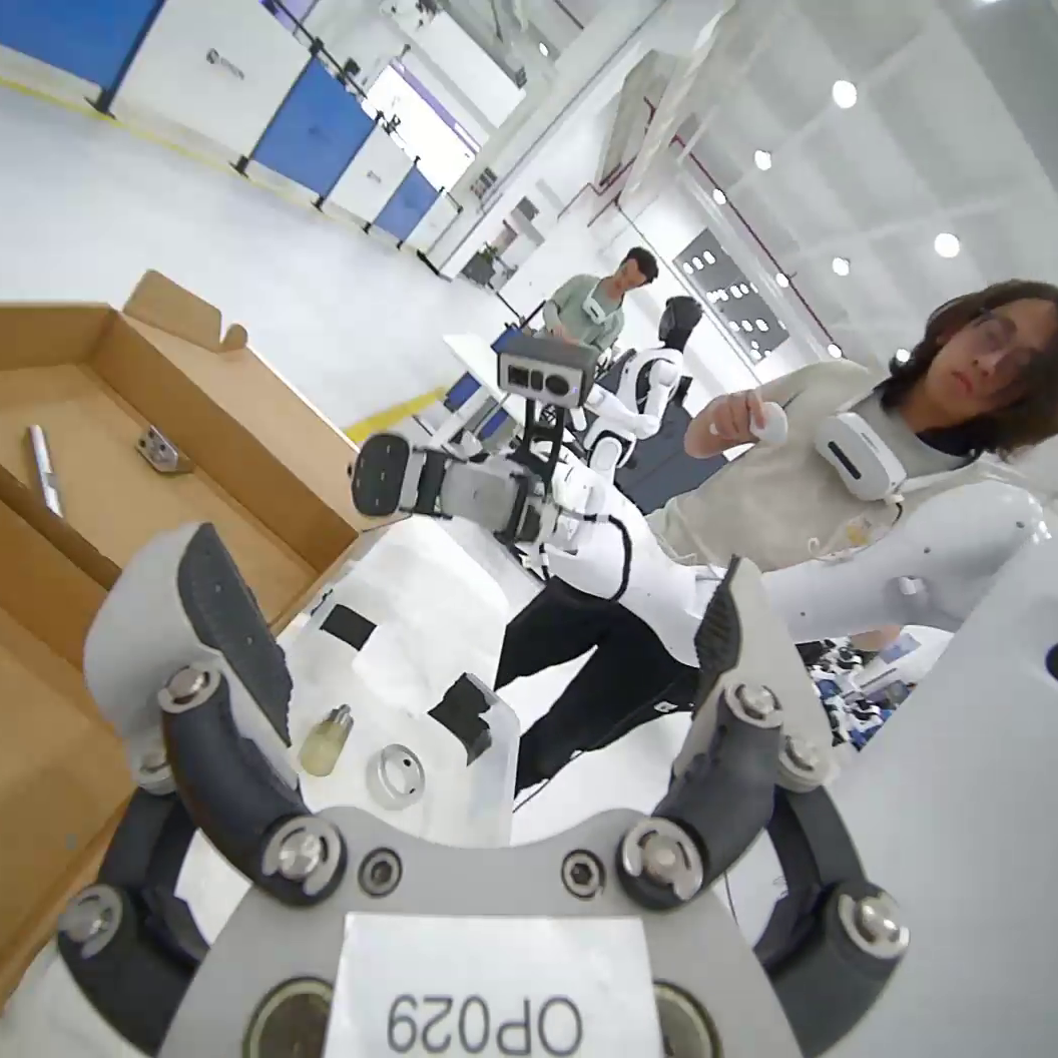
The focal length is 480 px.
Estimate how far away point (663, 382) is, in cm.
207.0
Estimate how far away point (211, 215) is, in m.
2.57
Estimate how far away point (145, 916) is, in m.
0.06
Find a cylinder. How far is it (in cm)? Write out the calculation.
Location: (329, 738)
Edge pixels: (309, 774), (343, 705)
Size in pixels = sqrt((343 - 309)^2 + (774 - 705)^2) = 77 px
Real size: about 5.5 cm
Depth = focal length * real size / size in pixels = 480 * 5.5 / 77 = 34.3 cm
